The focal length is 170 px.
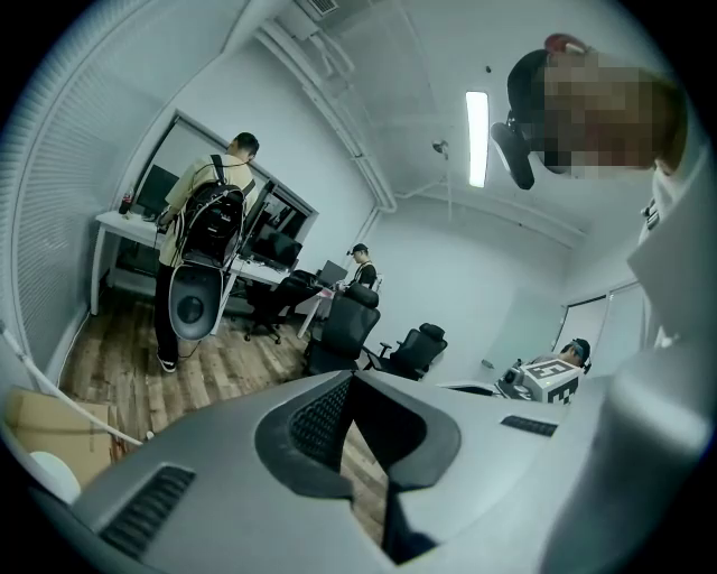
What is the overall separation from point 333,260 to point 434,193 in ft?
8.46

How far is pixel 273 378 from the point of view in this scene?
1.41m

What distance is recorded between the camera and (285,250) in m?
2.13

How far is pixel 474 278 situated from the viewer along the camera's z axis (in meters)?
2.61

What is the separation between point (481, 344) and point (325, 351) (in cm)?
246.6

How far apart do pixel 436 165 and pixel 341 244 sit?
232.3cm

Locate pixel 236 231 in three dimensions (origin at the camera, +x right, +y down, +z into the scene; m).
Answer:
(-0.704, -0.336, 0.867)

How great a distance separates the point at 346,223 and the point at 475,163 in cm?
231.5

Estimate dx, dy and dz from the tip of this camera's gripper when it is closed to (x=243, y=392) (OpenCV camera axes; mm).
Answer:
(-873, 768, 944)

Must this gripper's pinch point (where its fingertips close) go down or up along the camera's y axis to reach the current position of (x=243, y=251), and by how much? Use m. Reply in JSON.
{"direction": "up", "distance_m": 0.501}

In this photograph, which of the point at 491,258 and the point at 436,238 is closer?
the point at 491,258

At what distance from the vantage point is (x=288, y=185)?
6.568 ft

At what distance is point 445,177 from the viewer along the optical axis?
2.62 metres

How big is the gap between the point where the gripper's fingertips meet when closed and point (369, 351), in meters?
3.31

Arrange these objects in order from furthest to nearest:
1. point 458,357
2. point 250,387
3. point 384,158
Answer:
point 384,158 → point 458,357 → point 250,387

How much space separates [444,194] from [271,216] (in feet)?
10.79

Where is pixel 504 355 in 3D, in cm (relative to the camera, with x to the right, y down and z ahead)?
(237.2, 108.4, 205.8)

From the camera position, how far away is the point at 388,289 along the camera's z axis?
129.67 inches

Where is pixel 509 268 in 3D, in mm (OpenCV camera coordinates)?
(2686, -334, 2342)

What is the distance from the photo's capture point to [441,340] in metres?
2.42

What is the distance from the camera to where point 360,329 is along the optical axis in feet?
5.62

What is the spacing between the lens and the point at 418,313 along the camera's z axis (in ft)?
9.61

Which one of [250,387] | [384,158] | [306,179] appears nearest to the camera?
[250,387]

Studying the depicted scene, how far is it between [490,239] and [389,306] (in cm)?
232.6

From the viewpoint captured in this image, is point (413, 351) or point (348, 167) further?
point (348, 167)

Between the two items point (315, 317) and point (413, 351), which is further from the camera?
point (315, 317)

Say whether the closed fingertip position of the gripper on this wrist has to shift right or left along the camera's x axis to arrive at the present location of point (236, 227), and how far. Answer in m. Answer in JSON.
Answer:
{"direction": "left", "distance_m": 0.708}
